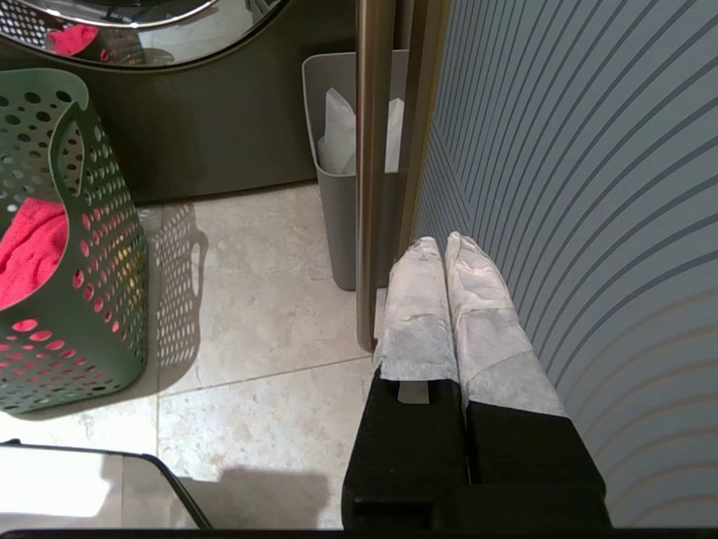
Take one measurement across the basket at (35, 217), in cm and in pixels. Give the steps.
Physical size ≈ 47.3 cm
Endpoints: (35, 69), (35, 412)
Size in pixels = 412 - 69 = 343 px
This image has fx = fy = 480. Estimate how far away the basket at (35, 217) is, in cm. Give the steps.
Distance = focal length · physical size / size in pixels = 480 · 47.3 / 343 = 66.2 cm
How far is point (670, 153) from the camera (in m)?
0.184
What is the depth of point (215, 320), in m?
0.798
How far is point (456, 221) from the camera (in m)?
0.415
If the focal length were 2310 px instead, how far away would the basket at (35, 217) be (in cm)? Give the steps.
Distance = focal length · physical size / size in pixels = 2310 · 47.3 / 343 = 318.6 cm
